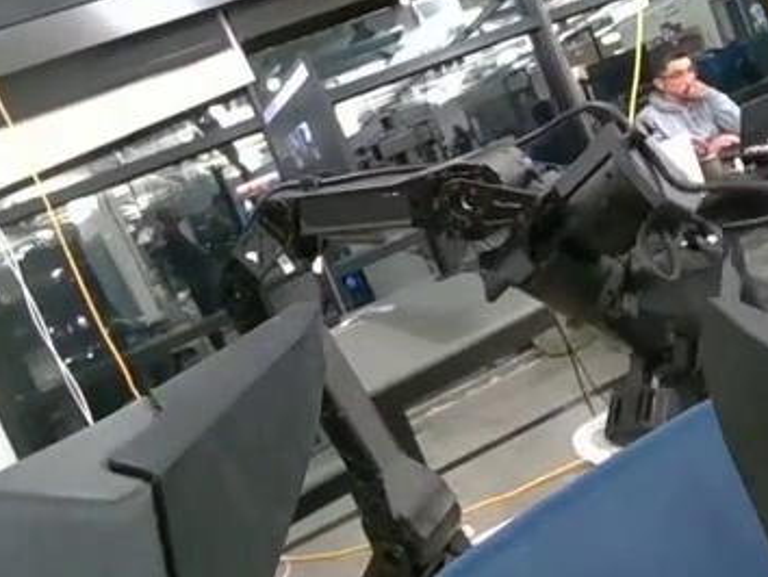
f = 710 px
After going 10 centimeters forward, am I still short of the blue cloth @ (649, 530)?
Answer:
Yep.
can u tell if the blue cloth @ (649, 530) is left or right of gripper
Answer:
Right.
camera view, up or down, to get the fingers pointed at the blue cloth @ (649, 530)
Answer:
Down.
